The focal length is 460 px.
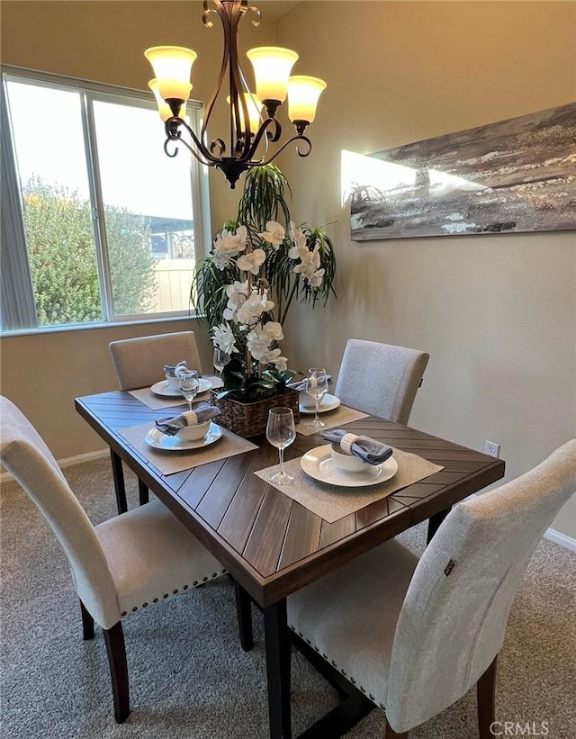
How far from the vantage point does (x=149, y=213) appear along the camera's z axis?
329cm

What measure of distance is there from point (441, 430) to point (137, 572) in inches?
74.5

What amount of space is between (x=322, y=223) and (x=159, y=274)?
124 centimetres

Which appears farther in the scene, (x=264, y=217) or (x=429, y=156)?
(x=264, y=217)

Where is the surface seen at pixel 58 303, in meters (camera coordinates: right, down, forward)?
(-1.50, -0.43, 3.00)

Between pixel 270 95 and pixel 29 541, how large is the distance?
7.49 ft

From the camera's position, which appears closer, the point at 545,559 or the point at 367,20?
the point at 545,559

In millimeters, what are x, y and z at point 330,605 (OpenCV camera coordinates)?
(112, 615, 1202)

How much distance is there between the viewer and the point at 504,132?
6.89 ft

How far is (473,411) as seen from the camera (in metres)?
2.49

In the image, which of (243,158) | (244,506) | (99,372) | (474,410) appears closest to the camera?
(244,506)

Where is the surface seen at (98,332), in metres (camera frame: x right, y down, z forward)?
(-1.28, -0.25, 3.10)

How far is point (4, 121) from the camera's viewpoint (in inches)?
105

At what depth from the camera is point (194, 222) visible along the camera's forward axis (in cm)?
350

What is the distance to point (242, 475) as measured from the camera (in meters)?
1.34

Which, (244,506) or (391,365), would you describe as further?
(391,365)

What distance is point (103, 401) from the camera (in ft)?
6.59

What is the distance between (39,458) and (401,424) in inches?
53.3

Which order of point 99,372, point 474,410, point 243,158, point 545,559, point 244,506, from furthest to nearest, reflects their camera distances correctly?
point 99,372 > point 474,410 > point 545,559 > point 243,158 > point 244,506

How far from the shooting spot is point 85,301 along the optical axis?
10.2ft

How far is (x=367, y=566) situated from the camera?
132cm

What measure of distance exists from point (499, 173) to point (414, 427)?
1.46 m

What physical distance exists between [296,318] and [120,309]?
4.35 feet
